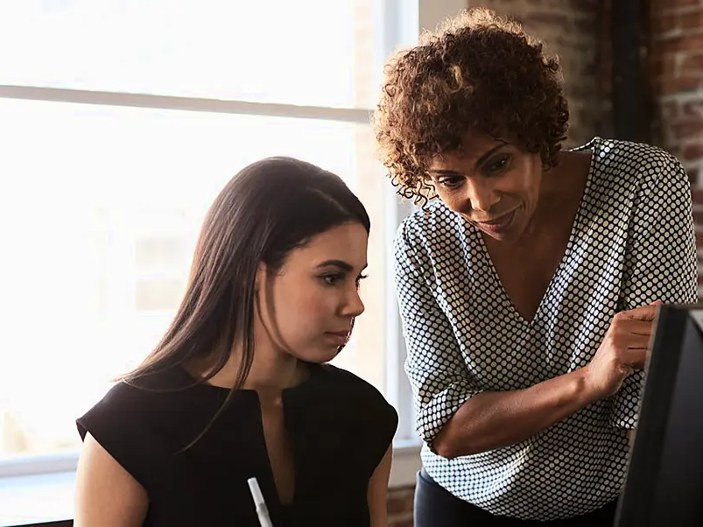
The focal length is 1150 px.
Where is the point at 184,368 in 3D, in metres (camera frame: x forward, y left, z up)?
(1.69, 0.25, -0.15)

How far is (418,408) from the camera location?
79.6 inches

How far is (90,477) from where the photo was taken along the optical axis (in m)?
1.59

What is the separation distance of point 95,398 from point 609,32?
2.22 m

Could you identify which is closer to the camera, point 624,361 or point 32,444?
point 624,361

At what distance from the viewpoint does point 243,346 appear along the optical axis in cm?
169

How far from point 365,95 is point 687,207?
1.95m

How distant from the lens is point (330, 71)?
12.1ft

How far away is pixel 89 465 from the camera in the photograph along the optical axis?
1.60 m

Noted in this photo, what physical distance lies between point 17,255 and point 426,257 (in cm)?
156

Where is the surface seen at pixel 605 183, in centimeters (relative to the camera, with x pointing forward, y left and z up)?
(195, -43, 13)

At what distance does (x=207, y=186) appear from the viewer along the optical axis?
136 inches

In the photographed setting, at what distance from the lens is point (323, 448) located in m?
1.79

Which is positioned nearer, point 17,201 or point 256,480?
point 256,480

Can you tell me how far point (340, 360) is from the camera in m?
3.70

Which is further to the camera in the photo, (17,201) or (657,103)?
(657,103)

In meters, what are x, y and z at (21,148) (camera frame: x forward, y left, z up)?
(3.17, 0.92, 0.32)

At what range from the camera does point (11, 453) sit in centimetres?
315

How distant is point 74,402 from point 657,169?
1948 millimetres

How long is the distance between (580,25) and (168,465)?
9.62 ft

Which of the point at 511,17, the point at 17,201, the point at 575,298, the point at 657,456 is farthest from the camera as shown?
the point at 511,17

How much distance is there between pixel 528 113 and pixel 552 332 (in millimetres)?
385

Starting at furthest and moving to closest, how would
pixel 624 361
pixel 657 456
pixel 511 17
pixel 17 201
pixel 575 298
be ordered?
pixel 511 17
pixel 17 201
pixel 575 298
pixel 624 361
pixel 657 456
